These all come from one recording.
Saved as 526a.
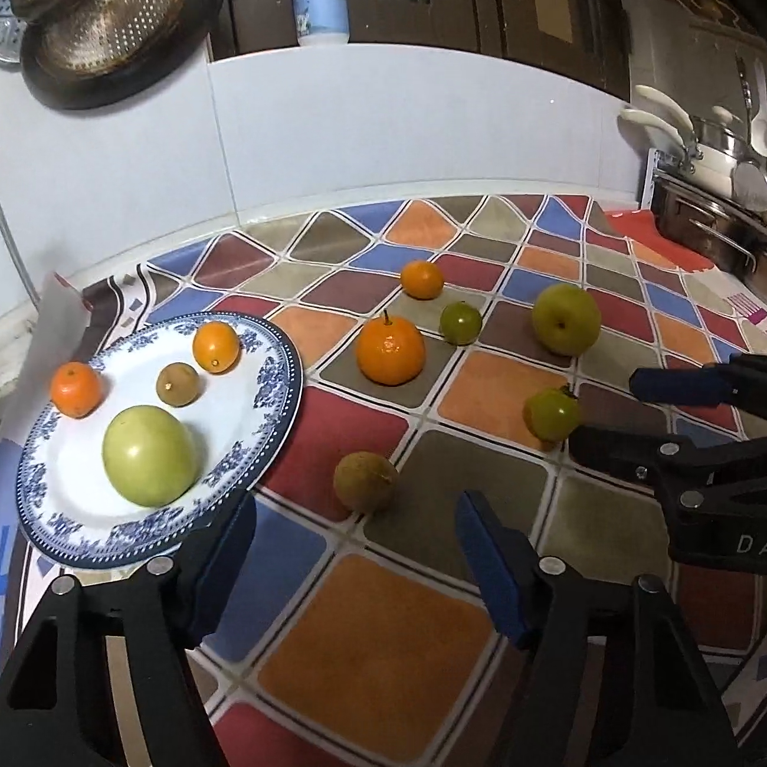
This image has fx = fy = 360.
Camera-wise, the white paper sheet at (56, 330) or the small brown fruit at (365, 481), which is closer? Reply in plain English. Looks like the small brown fruit.
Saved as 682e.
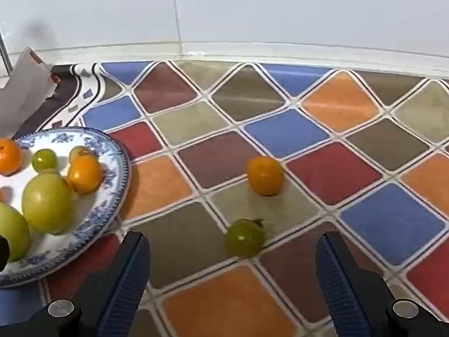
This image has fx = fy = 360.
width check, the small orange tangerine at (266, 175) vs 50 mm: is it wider no
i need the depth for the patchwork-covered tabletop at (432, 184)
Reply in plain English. Its depth is about 296 mm.
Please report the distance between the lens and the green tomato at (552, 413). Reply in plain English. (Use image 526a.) Roughly 157 mm from the viewpoint.
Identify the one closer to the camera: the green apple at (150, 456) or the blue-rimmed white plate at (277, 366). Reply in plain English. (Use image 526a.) The green apple, it seems.
